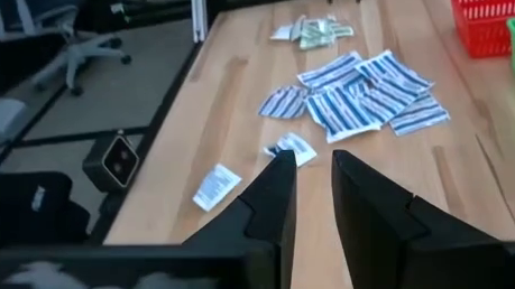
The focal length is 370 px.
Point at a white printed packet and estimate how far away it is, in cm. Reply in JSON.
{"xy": [222, 180], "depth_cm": 37.1}
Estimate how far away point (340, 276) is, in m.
0.277
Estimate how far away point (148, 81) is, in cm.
230.5
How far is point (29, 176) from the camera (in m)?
0.852
